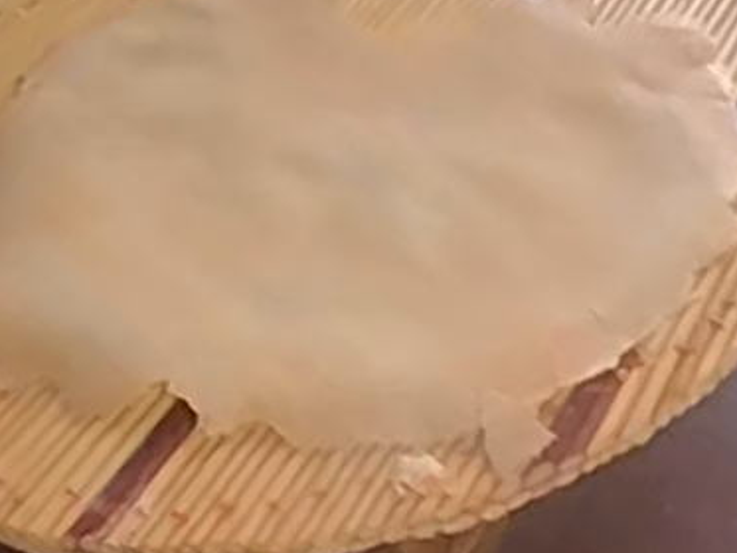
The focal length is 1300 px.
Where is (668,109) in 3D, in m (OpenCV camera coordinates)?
(0.139, -0.077, 0.602)

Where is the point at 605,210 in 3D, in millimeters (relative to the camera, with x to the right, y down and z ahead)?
(100, -28, 549)

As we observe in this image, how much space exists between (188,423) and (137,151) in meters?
0.20

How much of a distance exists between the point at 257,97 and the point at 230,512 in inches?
11.07

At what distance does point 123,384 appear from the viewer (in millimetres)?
518

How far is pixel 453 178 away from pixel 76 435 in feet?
0.68

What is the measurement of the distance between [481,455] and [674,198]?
0.519 ft

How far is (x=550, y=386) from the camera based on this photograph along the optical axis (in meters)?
0.48

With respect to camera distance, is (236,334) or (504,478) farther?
(236,334)

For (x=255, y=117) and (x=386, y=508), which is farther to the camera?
(x=255, y=117)

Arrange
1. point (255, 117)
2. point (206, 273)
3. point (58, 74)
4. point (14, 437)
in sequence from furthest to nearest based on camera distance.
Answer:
point (58, 74), point (255, 117), point (206, 273), point (14, 437)

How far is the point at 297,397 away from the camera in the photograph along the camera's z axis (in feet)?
1.64

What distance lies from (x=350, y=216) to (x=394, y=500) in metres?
0.17

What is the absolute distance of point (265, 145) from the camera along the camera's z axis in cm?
64.2

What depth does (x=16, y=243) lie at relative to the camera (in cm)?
60.5

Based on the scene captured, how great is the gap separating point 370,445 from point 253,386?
5.9 centimetres

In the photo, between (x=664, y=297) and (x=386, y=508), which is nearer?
(x=386, y=508)

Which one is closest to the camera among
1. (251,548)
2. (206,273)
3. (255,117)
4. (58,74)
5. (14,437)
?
(251,548)

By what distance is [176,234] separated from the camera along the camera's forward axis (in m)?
0.60

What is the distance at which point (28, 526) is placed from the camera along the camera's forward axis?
1.543ft

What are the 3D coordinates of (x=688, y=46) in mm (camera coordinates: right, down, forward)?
(158, -113, 641)

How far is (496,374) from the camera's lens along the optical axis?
1.591 feet

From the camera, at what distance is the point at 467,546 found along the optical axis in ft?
2.19
